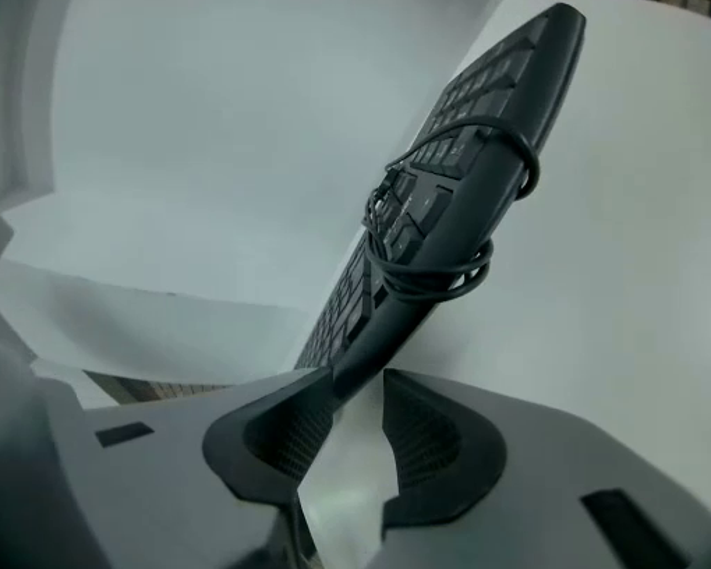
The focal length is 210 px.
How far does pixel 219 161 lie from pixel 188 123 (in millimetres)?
78

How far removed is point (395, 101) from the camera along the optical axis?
296 mm

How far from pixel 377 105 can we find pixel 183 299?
0.444m

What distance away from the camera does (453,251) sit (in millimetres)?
66

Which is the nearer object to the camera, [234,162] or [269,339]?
[234,162]

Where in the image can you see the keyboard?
(478,158)

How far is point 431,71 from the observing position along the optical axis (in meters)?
0.261

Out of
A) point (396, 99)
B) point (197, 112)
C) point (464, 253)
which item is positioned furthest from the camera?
point (396, 99)

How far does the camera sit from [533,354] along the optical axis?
0.122m

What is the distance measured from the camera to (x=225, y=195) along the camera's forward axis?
0.267 metres

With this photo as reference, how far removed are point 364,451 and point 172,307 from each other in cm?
32.8

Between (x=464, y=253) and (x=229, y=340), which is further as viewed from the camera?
(x=229, y=340)

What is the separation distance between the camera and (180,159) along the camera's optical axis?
0.228 metres

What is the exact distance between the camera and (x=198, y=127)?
219mm

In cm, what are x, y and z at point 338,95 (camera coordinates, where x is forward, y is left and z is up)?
(26.7, 3.2, 30.8)

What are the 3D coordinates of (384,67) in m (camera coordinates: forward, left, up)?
(0.246, -0.044, 0.363)

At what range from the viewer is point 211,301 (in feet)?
0.927

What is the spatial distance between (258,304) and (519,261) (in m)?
0.342

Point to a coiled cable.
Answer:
(431, 290)
